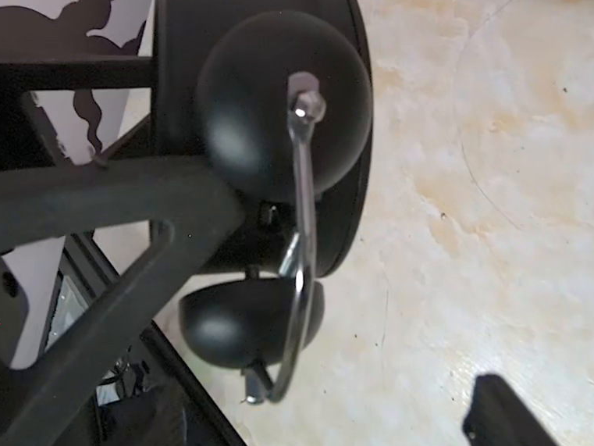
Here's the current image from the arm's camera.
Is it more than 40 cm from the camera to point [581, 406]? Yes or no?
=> No.
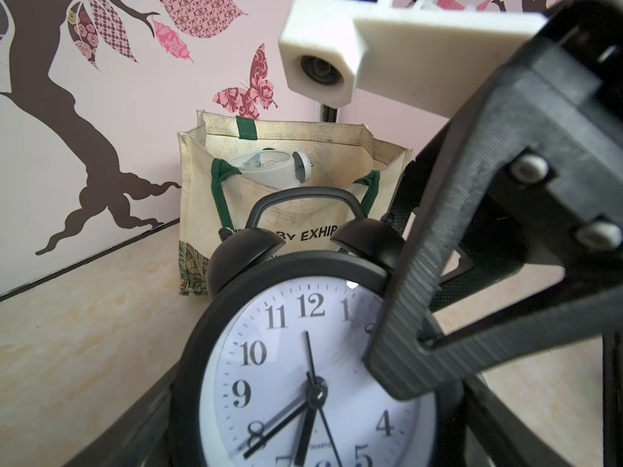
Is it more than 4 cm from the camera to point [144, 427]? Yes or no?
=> Yes.
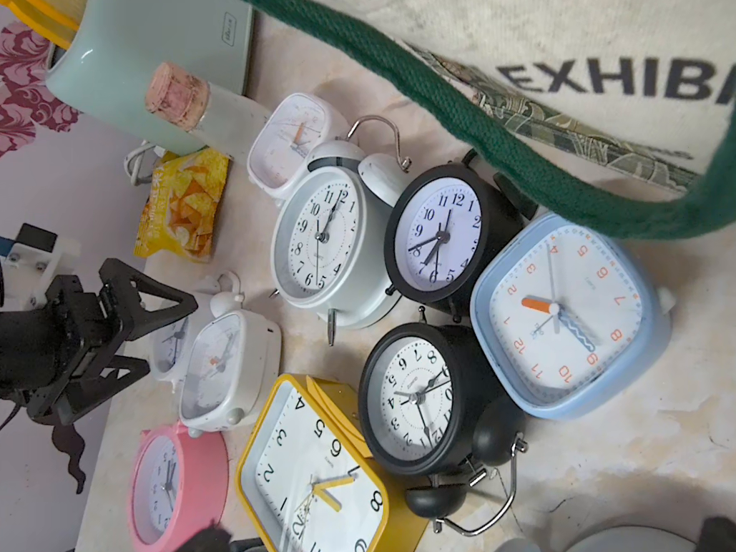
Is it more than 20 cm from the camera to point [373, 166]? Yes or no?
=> Yes.
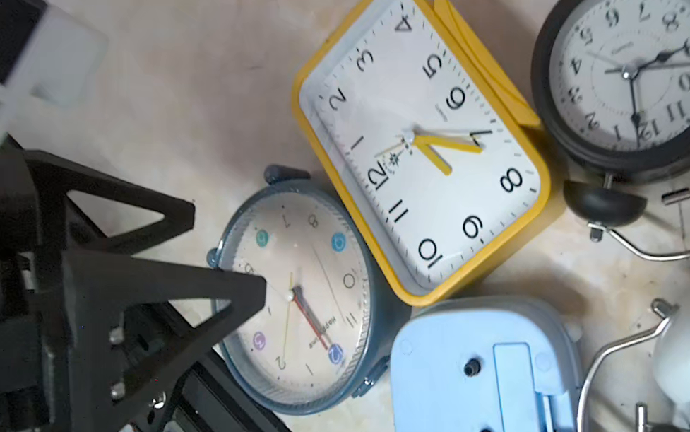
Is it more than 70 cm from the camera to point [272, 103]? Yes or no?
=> No.
